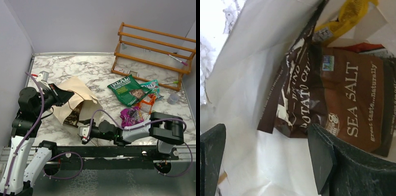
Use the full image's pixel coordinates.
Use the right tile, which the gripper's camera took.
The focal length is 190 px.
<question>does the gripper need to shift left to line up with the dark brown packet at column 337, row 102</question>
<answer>Nope.</answer>
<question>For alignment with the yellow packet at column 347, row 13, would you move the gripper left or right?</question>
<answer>Right.</answer>
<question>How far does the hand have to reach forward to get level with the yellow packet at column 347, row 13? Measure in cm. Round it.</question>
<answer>Approximately 21 centimeters.</answer>
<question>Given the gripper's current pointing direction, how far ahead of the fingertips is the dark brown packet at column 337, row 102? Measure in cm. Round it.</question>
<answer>Approximately 10 centimeters.</answer>
